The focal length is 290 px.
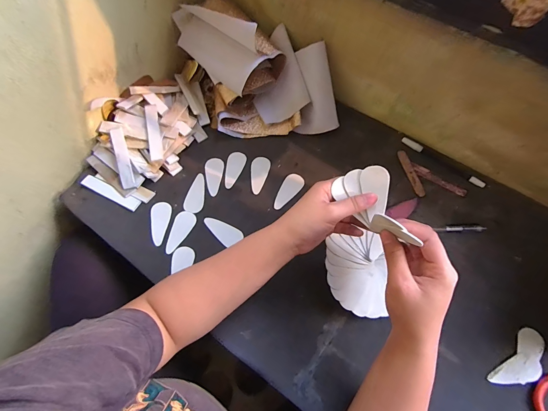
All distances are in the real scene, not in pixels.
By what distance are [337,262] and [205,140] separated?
1.030ft

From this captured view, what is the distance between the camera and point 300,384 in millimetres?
368

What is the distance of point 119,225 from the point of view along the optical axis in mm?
452

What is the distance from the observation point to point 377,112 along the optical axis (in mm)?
505

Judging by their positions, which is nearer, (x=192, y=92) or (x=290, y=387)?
(x=290, y=387)

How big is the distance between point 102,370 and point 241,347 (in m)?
0.184

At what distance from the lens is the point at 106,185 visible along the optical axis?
0.472 m

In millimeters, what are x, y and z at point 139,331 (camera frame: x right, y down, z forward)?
(-142, 133, 302)

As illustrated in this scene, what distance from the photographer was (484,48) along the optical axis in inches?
13.65

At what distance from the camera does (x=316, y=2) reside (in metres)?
0.428

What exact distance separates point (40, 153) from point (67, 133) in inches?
1.91

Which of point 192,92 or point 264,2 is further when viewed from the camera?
point 192,92

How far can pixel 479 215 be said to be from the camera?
1.489ft

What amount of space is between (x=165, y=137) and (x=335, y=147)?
0.970 ft

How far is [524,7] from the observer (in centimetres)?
28.0

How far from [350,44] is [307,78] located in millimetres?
82

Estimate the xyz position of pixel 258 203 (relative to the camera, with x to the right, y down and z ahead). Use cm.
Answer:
(-2.6, -0.3, 46.9)

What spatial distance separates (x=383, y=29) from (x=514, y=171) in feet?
0.961

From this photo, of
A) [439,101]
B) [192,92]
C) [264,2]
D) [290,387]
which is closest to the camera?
[290,387]

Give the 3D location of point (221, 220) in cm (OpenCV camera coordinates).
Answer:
(-8.4, 2.3, 45.9)

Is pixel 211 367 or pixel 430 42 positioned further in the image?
pixel 211 367

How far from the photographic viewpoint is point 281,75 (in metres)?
0.504

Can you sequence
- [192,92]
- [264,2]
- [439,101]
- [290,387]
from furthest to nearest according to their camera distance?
[192,92]
[264,2]
[439,101]
[290,387]
